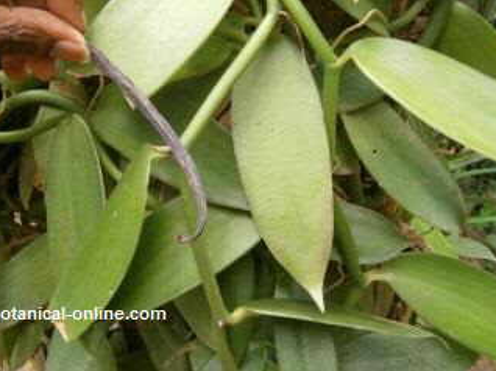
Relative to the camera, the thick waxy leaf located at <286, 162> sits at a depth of 56.7 cm.
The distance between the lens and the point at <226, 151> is 61.6 cm.
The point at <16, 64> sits 65.6 cm from the camera.
